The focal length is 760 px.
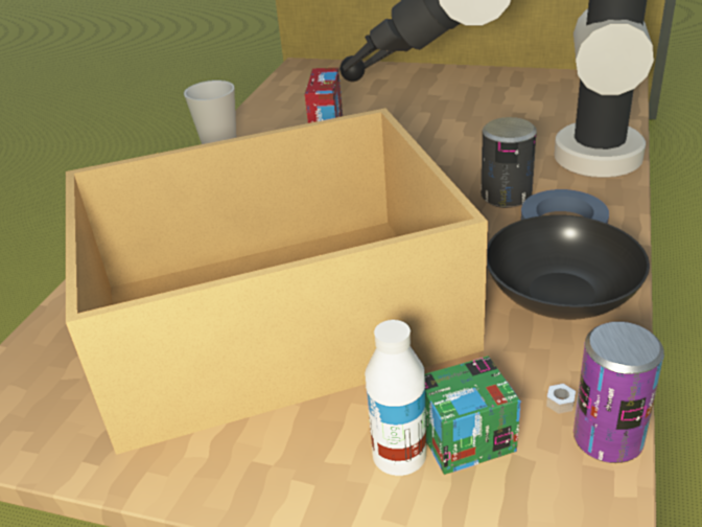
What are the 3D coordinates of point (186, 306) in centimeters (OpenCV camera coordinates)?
(-14.9, 3.9, 69.1)

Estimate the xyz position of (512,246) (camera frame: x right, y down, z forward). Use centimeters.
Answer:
(20.2, -2.2, 94.5)

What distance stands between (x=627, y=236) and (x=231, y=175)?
49.2 centimetres

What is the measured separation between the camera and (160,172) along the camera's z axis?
92.6cm

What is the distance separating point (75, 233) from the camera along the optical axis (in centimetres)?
78.6

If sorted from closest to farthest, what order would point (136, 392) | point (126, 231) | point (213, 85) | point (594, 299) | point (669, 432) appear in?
point (136, 392)
point (594, 299)
point (126, 231)
point (213, 85)
point (669, 432)

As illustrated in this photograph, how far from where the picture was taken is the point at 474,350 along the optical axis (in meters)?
0.84

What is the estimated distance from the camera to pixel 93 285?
824mm

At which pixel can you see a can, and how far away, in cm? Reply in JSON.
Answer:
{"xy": [616, 391], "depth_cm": 64.6}

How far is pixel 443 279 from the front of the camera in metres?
0.77

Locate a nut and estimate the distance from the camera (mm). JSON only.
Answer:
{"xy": [561, 393], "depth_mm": 770}

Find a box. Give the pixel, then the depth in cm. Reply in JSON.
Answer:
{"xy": [470, 414], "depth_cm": 67.2}

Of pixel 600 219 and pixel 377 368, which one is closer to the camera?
pixel 377 368

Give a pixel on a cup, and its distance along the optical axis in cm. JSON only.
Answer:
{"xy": [213, 111], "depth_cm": 124.2}

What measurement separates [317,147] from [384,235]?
6.21 inches

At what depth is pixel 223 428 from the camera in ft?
2.55

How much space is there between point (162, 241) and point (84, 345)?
12.35 inches

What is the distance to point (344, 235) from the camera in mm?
1048

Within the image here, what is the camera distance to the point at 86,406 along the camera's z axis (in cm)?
81.9

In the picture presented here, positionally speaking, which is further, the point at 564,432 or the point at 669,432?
the point at 669,432

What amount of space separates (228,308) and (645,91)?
39.14 inches
